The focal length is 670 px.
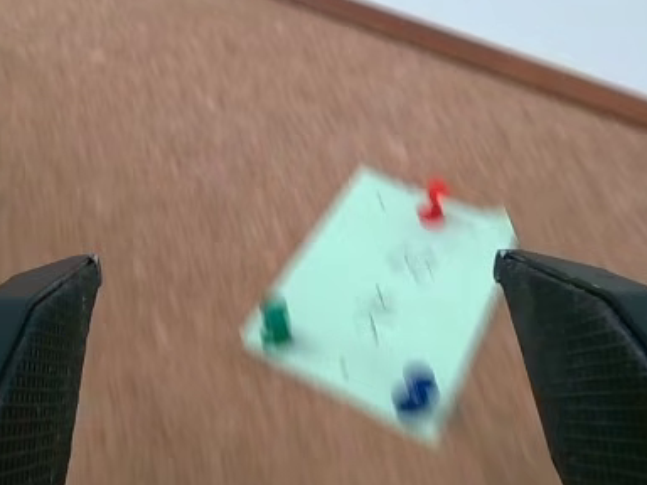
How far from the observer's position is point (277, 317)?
0.163 metres

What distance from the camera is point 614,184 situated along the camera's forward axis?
0.737 feet

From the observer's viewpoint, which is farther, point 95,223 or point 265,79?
point 265,79

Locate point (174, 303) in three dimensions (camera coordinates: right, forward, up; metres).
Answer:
(-0.039, 0.172, -0.016)

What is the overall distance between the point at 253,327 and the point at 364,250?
4.2 centimetres

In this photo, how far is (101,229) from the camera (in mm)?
186

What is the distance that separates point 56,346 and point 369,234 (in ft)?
0.415

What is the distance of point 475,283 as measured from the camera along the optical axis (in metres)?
0.189

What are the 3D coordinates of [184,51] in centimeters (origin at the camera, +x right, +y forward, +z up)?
(-5.5, 25.6, 7.6)

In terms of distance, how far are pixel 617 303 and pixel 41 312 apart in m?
0.067

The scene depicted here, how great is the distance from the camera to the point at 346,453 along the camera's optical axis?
0.150 meters

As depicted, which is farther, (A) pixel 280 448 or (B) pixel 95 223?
(B) pixel 95 223

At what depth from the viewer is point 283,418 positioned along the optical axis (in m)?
0.154

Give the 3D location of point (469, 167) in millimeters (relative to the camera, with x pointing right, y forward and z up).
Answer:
(47, 224, 25)

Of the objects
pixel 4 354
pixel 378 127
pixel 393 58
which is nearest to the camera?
pixel 4 354

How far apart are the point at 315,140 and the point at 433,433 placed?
10.7cm

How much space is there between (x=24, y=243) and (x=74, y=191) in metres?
0.024

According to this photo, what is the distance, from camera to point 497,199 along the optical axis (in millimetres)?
214

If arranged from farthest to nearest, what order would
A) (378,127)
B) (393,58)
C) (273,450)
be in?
(393,58) > (378,127) > (273,450)

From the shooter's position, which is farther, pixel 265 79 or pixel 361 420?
pixel 265 79

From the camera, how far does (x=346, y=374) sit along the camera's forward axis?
164 mm

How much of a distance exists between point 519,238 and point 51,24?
202mm

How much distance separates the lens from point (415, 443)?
0.505 feet
